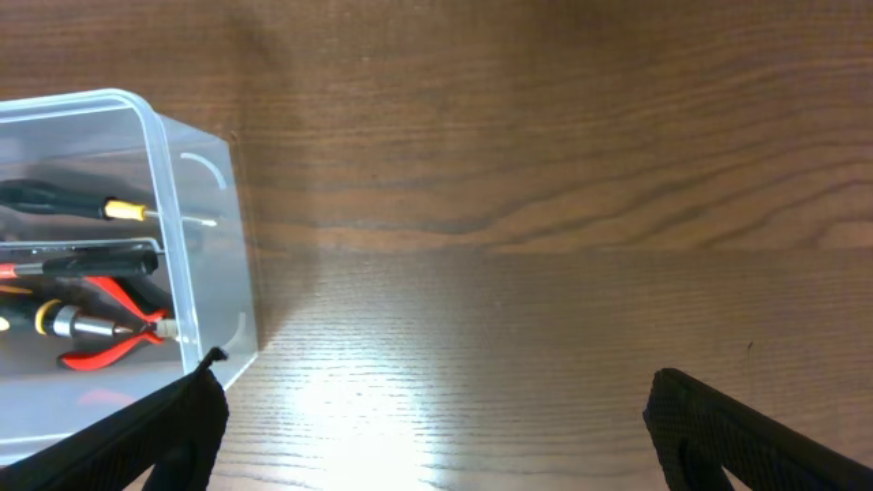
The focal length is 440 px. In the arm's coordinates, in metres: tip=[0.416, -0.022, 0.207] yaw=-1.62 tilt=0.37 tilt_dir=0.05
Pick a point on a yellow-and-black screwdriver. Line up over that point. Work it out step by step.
Yellow-and-black screwdriver: pixel (32, 197)
Where the gripper would land: (446, 274)
Offset right in the picture ≈ -0.291 m
Offset up in the picture ≈ 0.053 m
Picture right, in the arm's axes = (cos(yaw), sin(yaw)) = (cos(-1.62), sin(-1.62)) = (-0.049, -0.999)
Picture up, in the arm's axes = (-sin(yaw), cos(yaw)) = (0.999, -0.049)
Move = offset right × picture right + offset up × picture up = -0.291 × (-0.049, -0.999) + 0.053 × (0.999, -0.049) = (0.067, 0.288) m
Target = tip + move = (0.416, -0.022) + (0.067, 0.288) = (0.483, 0.266) m
Distance to move = √(0.067² + 0.288²) = 0.296 m
Already lined up (within 0.02 m)? 0.296 ≥ 0.02, so no
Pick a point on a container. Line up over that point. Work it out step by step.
Container: pixel (89, 142)
Where the gripper would land: (446, 274)
Offset right in the picture ≈ -0.256 m
Offset up in the picture ≈ 0.092 m
Picture right, in the arm's axes = (cos(yaw), sin(yaw)) = (cos(-1.62), sin(-1.62)) = (-0.049, -0.999)
Picture up, in the arm's axes = (-sin(yaw), cos(yaw)) = (0.999, -0.049)
Move = offset right × picture right + offset up × picture up = -0.256 × (-0.049, -0.999) + 0.092 × (0.999, -0.049) = (0.104, 0.251) m
Target = tip + move = (0.416, -0.022) + (0.104, 0.251) = (0.520, 0.229) m
Distance to move = √(0.104² + 0.251²) = 0.272 m
Already lined up (within 0.02 m)? 0.272 ≥ 0.02, so no
